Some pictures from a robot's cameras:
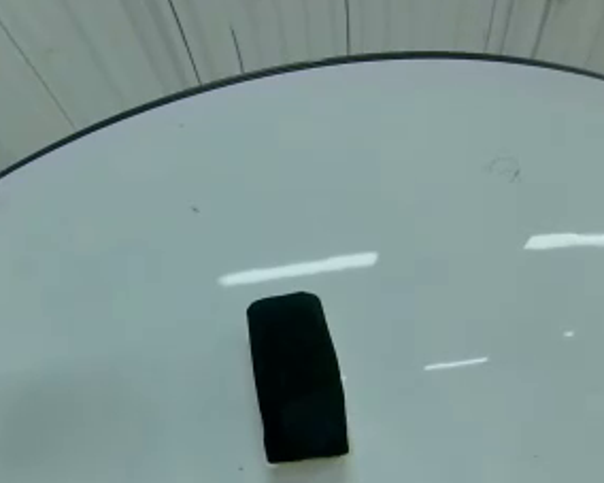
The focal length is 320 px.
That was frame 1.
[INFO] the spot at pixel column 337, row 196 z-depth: 31.6 cm
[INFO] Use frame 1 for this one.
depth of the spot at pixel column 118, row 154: 40.0 cm
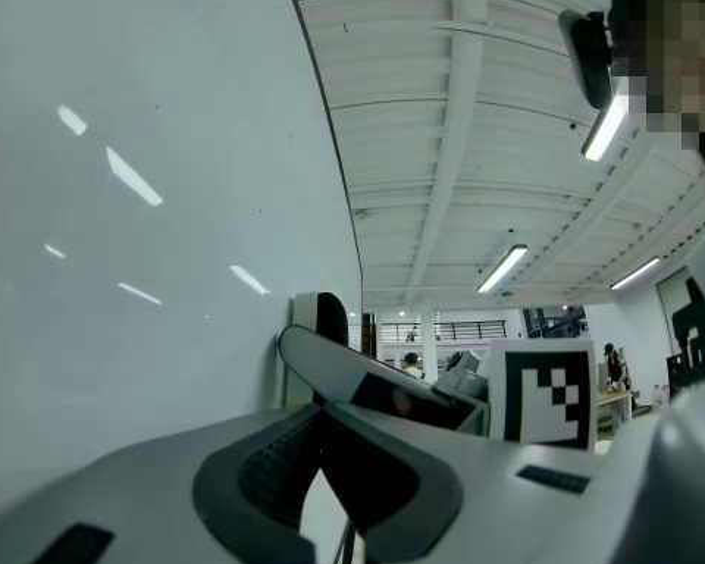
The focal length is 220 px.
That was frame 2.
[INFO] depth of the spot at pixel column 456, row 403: 9.6 cm
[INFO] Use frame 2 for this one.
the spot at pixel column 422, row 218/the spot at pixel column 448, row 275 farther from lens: the spot at pixel column 448, row 275
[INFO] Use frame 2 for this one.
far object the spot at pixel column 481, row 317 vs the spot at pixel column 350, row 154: the spot at pixel column 481, row 317
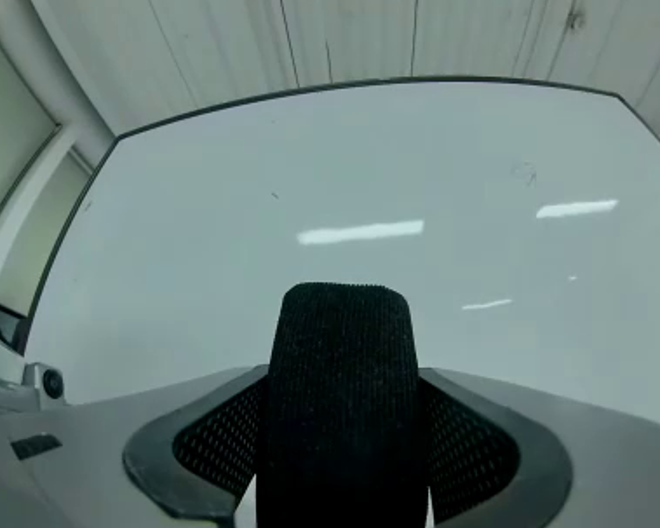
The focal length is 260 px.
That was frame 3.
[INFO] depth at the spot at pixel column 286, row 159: 33.2 cm
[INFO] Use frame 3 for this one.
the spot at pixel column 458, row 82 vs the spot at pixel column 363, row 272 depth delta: 11.7 cm
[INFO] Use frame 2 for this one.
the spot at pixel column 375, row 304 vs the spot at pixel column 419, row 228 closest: the spot at pixel column 419, row 228
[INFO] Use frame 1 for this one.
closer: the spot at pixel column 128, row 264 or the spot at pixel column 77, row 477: the spot at pixel column 77, row 477
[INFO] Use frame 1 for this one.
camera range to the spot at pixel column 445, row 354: 22.2 cm
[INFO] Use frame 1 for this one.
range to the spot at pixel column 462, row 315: 23.9 cm
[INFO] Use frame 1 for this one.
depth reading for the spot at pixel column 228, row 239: 29.4 cm
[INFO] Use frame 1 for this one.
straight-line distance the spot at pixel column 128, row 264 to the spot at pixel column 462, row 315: 29.6 cm
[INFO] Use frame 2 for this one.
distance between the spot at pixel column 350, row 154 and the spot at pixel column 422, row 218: 107.0 cm
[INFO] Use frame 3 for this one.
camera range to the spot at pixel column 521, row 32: 102.6 cm
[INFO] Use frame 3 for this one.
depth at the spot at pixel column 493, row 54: 118.6 cm
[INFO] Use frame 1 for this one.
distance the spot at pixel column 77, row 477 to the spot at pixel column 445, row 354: 30.7 cm
